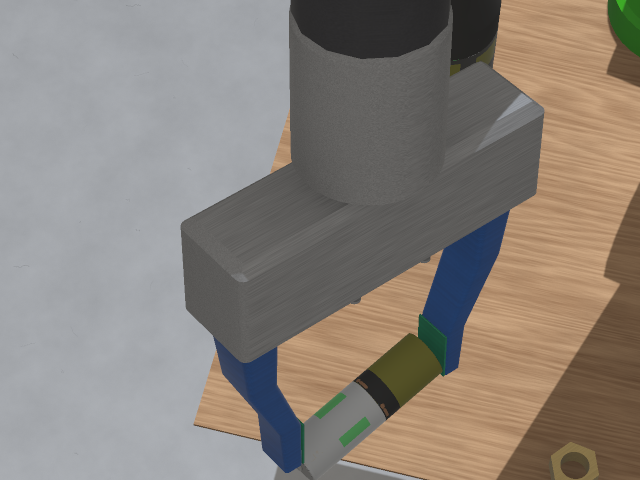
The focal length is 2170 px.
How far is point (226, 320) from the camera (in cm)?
76.8
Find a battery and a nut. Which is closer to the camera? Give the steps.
Battery: at (367, 404), depth ≈ 87.1 cm
Nut: at (573, 455), depth ≈ 125.5 cm
Depths: 87.1 < 125.5
Closer: battery
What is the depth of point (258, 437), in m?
1.269
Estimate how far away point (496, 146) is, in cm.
79.8
